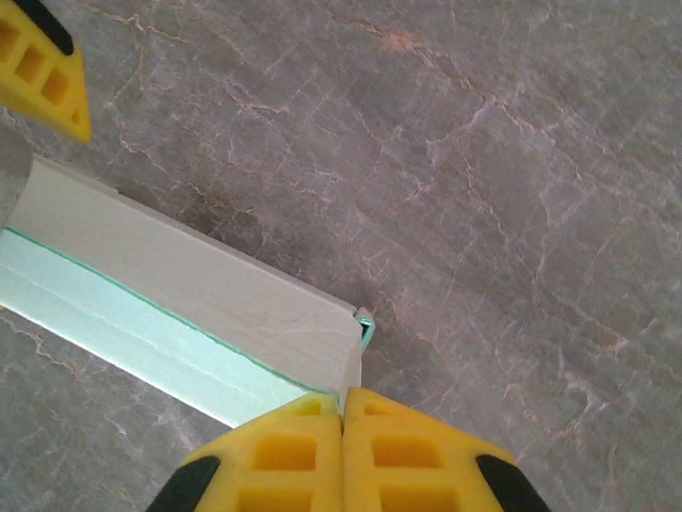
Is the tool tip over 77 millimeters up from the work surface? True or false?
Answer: True.
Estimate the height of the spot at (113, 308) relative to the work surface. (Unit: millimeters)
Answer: 106
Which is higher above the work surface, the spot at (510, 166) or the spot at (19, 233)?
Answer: spot at (19, 233)
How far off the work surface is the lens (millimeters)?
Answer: 215
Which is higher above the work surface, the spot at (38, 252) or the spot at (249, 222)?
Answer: spot at (38, 252)
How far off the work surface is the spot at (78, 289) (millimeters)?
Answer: 104
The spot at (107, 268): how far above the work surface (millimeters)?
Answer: 104
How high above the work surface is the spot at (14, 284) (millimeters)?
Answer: 104
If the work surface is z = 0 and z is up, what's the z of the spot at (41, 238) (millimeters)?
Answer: 103
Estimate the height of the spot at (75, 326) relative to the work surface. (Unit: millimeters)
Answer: 105
